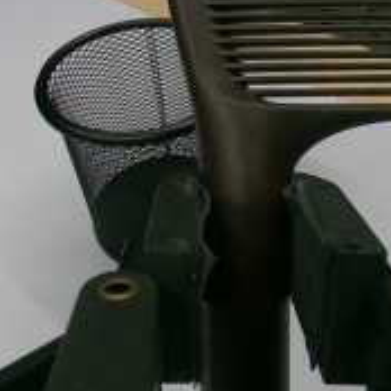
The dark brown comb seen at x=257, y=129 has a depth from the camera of 0.083 m.
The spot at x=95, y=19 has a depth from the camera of 0.440 m.
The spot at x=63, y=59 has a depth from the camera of 0.227 m.
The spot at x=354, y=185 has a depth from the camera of 0.287 m.
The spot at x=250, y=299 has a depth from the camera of 0.082 m.
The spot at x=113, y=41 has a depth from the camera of 0.239 m.
